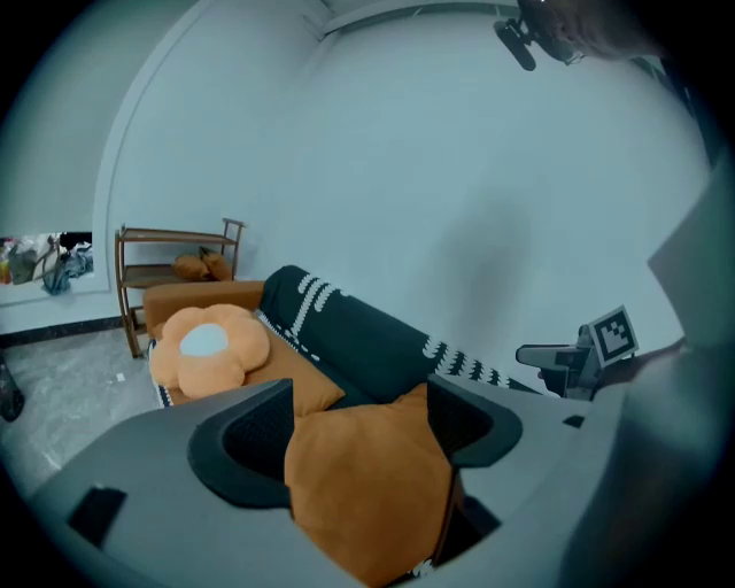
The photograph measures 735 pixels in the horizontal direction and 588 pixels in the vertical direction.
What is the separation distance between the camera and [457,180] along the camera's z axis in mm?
477

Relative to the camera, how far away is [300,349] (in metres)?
0.708

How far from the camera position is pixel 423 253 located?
1.849ft

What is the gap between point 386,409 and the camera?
1.261 feet

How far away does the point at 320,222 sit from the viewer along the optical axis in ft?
2.519

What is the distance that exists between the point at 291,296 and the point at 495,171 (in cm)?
93.6

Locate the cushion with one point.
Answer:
(368,484)

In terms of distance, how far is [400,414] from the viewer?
14.78 inches

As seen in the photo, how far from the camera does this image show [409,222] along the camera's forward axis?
57.5 cm

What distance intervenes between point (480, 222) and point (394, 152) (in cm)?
43.0

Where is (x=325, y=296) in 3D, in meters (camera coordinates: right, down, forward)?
(-0.154, 0.007, 0.709)

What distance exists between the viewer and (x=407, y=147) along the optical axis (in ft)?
1.772

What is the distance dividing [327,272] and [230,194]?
0.962 metres

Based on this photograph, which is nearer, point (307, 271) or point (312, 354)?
point (312, 354)

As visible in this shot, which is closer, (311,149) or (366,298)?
(366,298)

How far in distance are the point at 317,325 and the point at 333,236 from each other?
394 millimetres

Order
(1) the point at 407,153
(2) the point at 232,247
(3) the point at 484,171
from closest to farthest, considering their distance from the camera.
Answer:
(3) the point at 484,171
(1) the point at 407,153
(2) the point at 232,247

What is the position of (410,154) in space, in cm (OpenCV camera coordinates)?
(18.1, -53.4, 53.9)
